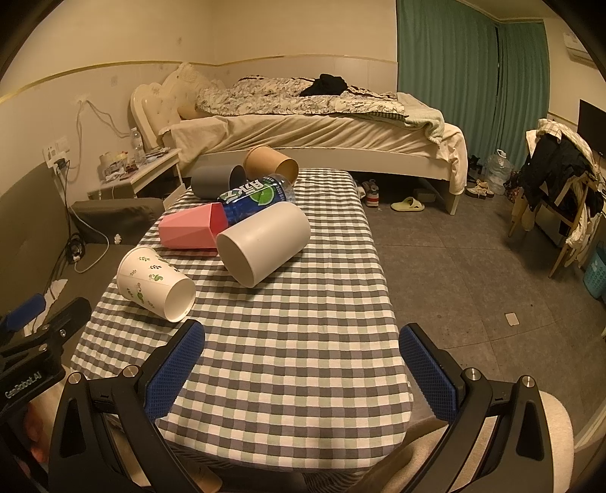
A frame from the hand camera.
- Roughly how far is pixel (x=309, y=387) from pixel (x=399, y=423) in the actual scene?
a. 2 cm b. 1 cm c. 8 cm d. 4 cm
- c. 8 cm
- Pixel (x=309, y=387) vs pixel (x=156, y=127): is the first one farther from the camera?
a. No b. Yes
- a. No
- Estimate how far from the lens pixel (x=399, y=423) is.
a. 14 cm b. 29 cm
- a. 14 cm
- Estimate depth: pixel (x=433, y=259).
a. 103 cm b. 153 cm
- a. 103 cm
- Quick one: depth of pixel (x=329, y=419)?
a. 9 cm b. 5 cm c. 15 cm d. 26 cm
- c. 15 cm
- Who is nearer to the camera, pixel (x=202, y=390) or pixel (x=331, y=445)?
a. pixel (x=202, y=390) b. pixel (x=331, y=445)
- b. pixel (x=331, y=445)
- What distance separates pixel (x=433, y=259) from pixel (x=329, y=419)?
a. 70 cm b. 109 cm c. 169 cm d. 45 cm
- b. 109 cm
